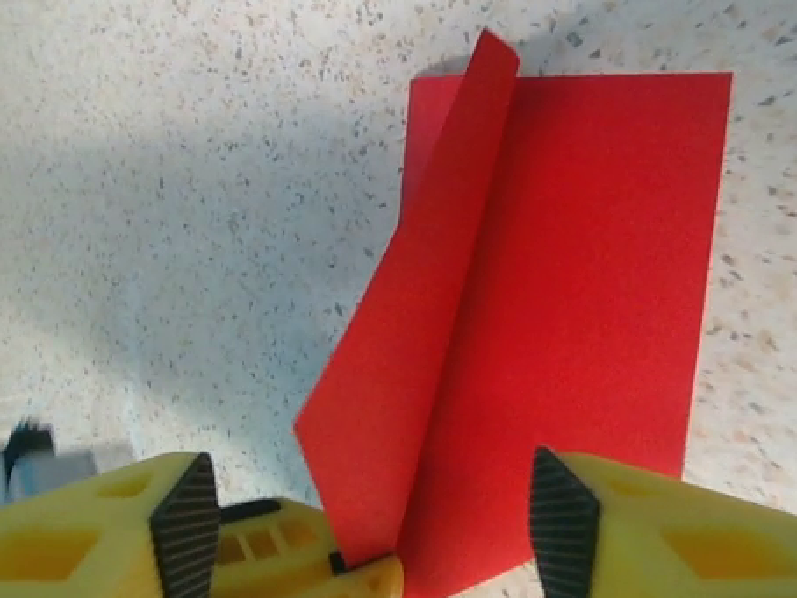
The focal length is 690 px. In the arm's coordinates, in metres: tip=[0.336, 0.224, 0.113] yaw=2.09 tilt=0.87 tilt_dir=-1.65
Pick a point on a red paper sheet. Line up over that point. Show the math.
Red paper sheet: at (573, 277)
Where the gripper would land: (673, 366)
Offset right in the picture ~ -0.026 m
Offset up in the picture ~ 0.021 m
Picture right, in the arm's axes = (cos(yaw), sin(yaw)) = (cos(2.09), sin(2.09)) = (-0.496, 0.868)
Picture up, in the arm's axes = (-sin(yaw), cos(yaw)) = (-0.868, -0.496)
Move = offset right * picture right + offset up * picture up = -0.026 * (-0.496, 0.868) + 0.021 * (-0.868, -0.496) = (-0.005, -0.033) m
New position = tip + move = (0.336, 0.224) + (-0.005, -0.033) = (0.331, 0.191) m
Length of the move = sqrt((-0.005)**2 + (-0.033)**2) = 0.033 m
Lined up already (within 0.02 m)? 0.033 >= 0.02, so no
